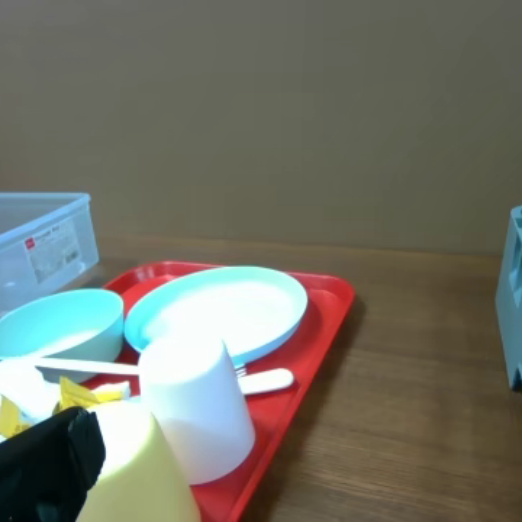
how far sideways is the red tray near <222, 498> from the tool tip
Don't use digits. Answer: Left by six centimetres
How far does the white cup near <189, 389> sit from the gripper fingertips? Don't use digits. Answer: Twenty-one centimetres
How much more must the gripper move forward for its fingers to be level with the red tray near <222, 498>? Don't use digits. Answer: Fourteen centimetres
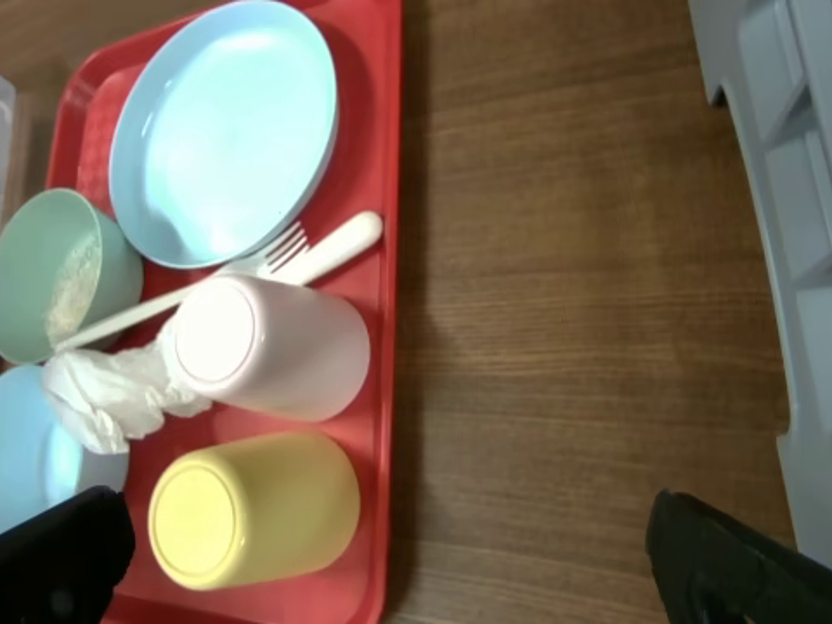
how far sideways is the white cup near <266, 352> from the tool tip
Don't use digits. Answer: Left by five centimetres
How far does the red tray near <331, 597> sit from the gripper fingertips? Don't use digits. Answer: Twenty-three centimetres
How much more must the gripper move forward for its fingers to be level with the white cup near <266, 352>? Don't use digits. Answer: Fourteen centimetres
